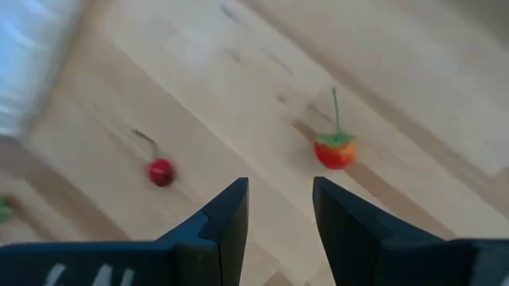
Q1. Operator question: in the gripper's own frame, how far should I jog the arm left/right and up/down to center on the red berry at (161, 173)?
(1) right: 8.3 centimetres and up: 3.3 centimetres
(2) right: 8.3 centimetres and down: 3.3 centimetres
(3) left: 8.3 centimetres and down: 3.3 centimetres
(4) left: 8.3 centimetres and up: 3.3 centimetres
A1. (3)

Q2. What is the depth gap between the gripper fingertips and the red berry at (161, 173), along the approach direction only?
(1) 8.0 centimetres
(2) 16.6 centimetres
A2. (1)

